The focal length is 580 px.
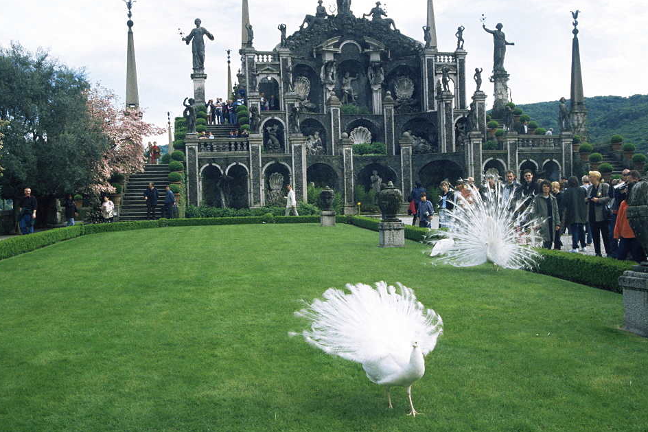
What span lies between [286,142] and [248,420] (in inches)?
1727

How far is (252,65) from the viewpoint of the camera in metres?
51.4

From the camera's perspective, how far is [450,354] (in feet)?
20.9

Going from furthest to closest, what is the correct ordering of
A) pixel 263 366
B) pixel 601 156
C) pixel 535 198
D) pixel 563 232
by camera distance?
pixel 601 156 > pixel 563 232 > pixel 535 198 > pixel 263 366

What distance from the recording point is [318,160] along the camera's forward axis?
42991mm

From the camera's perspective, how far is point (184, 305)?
29.5ft

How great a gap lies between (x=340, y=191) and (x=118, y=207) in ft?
52.9

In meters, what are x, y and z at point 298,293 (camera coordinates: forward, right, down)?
(9.56, -0.42, 1.27)

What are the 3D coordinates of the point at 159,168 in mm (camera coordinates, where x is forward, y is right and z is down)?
(40437, -11384, -3280)

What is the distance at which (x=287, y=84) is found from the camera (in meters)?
51.4

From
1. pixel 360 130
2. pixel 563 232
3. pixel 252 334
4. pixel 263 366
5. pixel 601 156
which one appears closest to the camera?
pixel 263 366

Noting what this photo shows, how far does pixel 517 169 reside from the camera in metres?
42.8

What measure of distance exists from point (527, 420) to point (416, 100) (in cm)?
5039

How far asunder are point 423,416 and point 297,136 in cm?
3785

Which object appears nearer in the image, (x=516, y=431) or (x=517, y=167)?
(x=516, y=431)

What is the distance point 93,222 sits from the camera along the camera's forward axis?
1209 inches

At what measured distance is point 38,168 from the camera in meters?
26.6

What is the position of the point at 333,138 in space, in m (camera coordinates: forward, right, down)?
(48.22, 0.76, -6.41)

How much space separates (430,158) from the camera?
44.3 m

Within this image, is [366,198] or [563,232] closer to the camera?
[563,232]

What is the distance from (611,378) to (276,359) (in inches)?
131

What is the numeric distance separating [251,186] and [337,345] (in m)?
36.3

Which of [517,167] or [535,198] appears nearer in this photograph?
[535,198]
